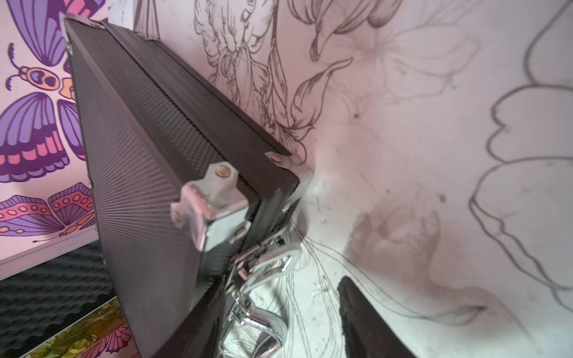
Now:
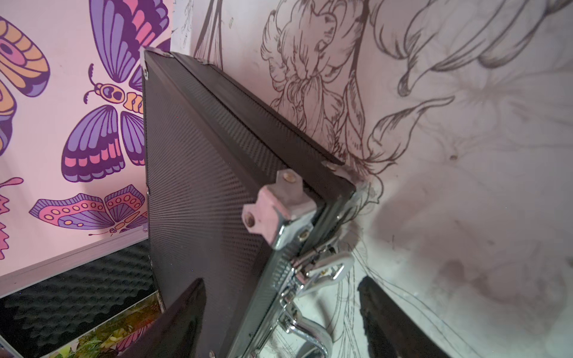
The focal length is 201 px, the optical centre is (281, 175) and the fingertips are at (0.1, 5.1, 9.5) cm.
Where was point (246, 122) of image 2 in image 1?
[180, 105]
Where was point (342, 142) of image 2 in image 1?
[270, 112]
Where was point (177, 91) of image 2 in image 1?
[99, 70]
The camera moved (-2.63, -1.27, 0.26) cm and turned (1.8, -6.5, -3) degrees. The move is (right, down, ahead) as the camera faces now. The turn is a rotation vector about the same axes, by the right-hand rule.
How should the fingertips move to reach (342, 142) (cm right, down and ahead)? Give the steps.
Same point in image 1: (270, 112)
Lens distortion: small
Corrected for the turn = (270, 112) rotated by (-1.8, 6.5, 3) degrees = (296, 119)
Shift in x = 296 - 342 = -46 px
Pixels from centre = 296 - 281 = 15 px
Depth = (focal length * move right - pixels from centre * move ahead) / shift = (201 * (-2.63) - 15 * 0.26) / (-46) = (-528.63 - 3.9) / (-46) = -532.53 / (-46) = 11.6 cm
Right of the camera = (x - centre x) * depth / focal length = (342 - 281) * 11.6 / 201 = 3.5 cm
Down from the camera = (y - centre y) * depth / focal length = (142 - 175) * 11.6 / 201 = -1.9 cm
Offset = (right, down, depth) - fingertips = (3.5, -1.9, 11.6) - (0.1, 5.1, 9.5) = (3.4, -7.0, 2.1) cm
Would closing now pinch that exact spot? no
